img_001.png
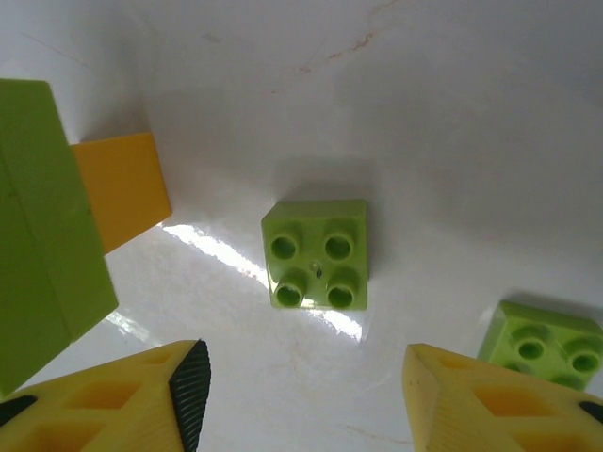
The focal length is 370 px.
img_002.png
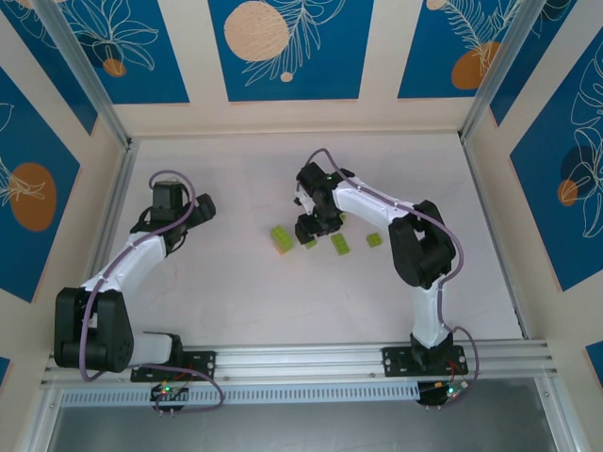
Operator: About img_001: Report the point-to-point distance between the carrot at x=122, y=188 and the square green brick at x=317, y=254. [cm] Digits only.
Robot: 6.4
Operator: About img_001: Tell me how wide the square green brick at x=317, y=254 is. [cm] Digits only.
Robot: 3.1
